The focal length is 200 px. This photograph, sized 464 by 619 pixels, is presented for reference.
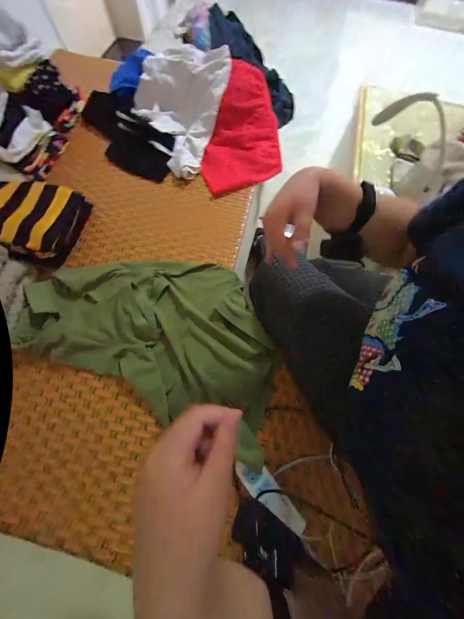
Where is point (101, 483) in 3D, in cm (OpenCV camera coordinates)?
(-28.2, 37.6, 44.1)

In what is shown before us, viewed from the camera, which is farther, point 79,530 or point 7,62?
point 7,62

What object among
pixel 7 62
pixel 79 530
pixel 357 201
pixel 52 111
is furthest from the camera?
pixel 52 111

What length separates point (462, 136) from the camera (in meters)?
0.765

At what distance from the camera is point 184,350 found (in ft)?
1.745

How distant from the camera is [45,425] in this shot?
47.0cm

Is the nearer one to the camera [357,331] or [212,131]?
[357,331]

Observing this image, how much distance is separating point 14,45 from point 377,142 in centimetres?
122.7

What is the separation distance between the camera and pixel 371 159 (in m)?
0.714

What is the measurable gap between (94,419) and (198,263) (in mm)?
470

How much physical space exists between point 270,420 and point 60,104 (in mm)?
1281

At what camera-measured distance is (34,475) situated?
437 mm

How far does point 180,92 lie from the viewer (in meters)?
0.702

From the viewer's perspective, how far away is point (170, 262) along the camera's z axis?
1.973ft

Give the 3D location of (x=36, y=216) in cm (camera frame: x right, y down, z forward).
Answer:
(-53.3, -25.4, 55.5)

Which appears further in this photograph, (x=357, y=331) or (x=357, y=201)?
(x=357, y=331)

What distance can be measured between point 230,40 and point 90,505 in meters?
1.367

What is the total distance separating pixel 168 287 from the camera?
0.561 metres

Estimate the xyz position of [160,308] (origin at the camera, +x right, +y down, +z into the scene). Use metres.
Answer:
(-0.192, -0.002, 0.549)

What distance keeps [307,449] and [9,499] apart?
62.8 cm

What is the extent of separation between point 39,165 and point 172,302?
2.259 ft

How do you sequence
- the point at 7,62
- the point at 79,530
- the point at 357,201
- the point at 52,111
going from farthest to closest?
the point at 52,111 > the point at 7,62 > the point at 79,530 > the point at 357,201

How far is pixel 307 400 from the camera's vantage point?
0.488m
